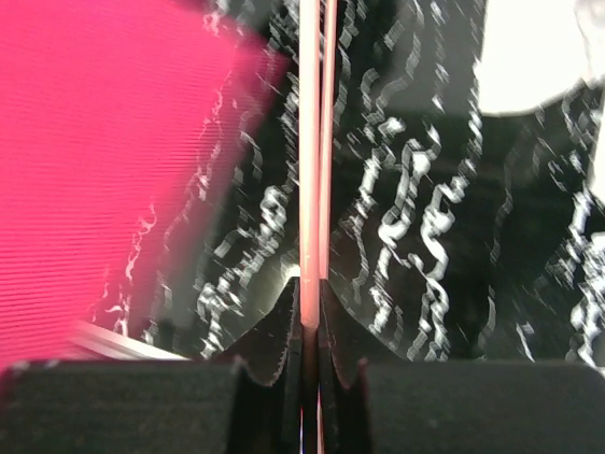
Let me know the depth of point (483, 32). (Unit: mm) From the lens, point (483, 32) is about 410 mm away.
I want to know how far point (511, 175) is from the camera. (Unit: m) The distance from the camera to point (511, 175) is 0.379 m.
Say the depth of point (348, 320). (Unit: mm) The estimated depth of point (348, 320) from the camera is 101 mm.
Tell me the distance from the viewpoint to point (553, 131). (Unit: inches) The depth of point (553, 131) is 14.7 in.
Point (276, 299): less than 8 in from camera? Yes
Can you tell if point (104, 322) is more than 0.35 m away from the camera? Yes
